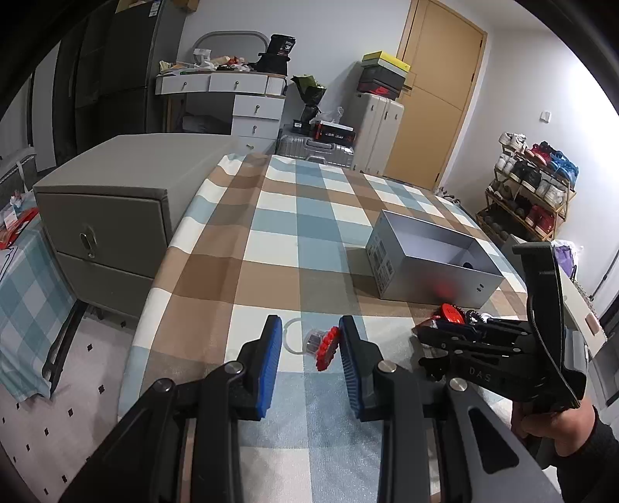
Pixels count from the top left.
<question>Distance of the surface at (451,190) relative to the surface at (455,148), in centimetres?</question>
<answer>They're about 47.9 cm apart.</answer>
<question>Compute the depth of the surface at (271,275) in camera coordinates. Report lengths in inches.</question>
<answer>Around 10.0 in.</answer>
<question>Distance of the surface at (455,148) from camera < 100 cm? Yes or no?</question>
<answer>No.</answer>
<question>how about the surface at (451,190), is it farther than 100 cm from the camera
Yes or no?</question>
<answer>Yes.</answer>
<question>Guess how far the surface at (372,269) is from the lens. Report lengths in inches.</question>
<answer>11.7 in, roughly.</answer>
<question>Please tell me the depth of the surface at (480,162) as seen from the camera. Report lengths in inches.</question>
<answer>Close to 66.9 in.</answer>
